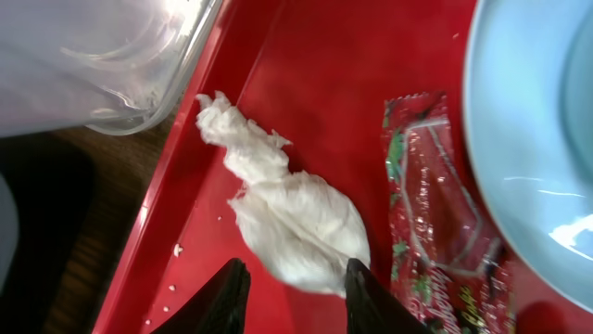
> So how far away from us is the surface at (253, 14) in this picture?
106 millimetres
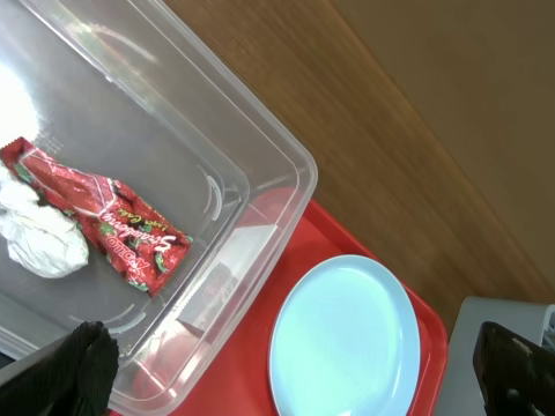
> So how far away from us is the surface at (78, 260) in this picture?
237 millimetres
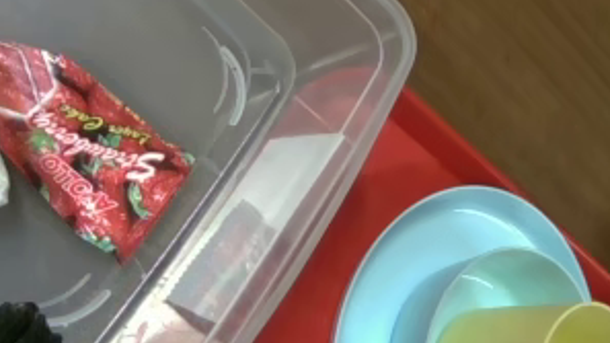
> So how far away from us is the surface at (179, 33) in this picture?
319 millimetres
